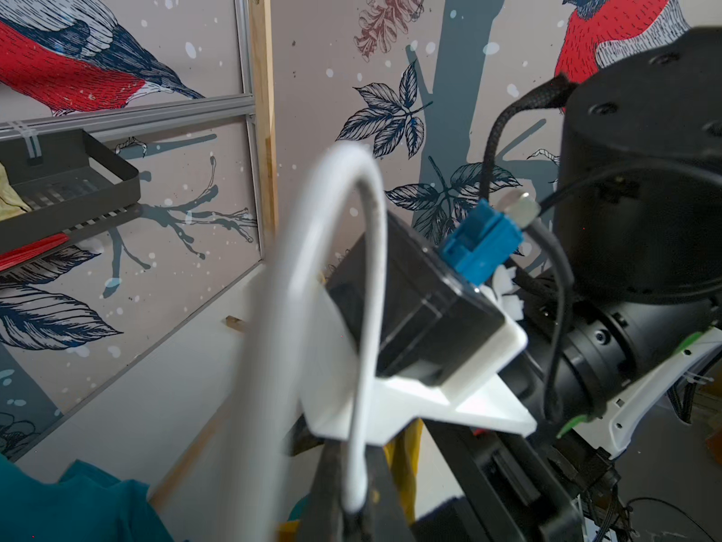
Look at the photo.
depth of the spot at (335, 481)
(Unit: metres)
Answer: 0.072 m
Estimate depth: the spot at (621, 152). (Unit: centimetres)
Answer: 9.4 cm
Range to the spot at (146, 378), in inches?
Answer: 22.5 in
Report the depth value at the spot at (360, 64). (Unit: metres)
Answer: 0.612 m
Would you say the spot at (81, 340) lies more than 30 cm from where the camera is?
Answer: yes
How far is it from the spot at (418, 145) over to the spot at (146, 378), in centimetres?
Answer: 70.0 cm
